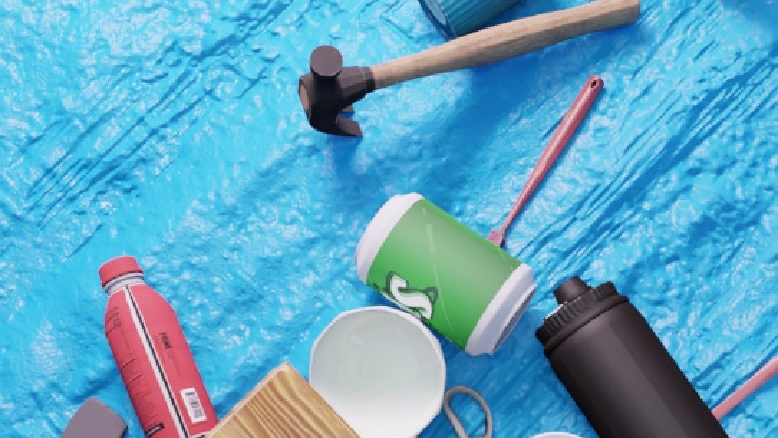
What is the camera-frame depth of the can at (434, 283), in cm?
110.2
